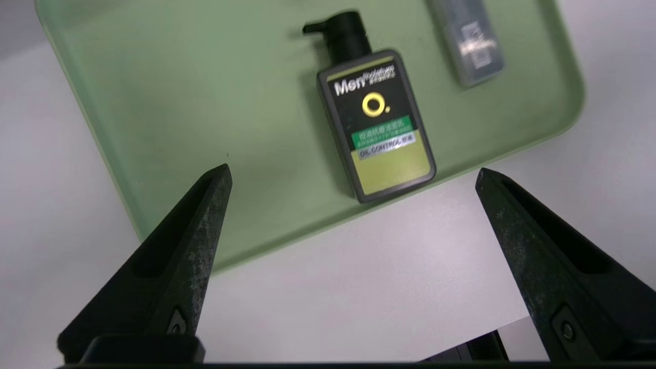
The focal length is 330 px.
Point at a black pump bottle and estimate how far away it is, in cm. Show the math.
Position in the image: (376, 121)
Opposite edges: (330, 116), (411, 89)
Span in pixels = √((411 − 330)² + (116 − 89)²) = 85 px
Physical span ≈ 6.1 cm
Distance from the camera = focal length × physical span ÷ span in pixels = 330 × 6.1 ÷ 85 = 23.7 cm
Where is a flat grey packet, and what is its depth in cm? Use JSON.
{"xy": [469, 45], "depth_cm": 25.6}
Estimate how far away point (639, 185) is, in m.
0.285
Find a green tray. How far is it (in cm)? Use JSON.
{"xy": [153, 102], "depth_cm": 26.6}
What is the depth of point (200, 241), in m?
0.092
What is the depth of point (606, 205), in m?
0.285
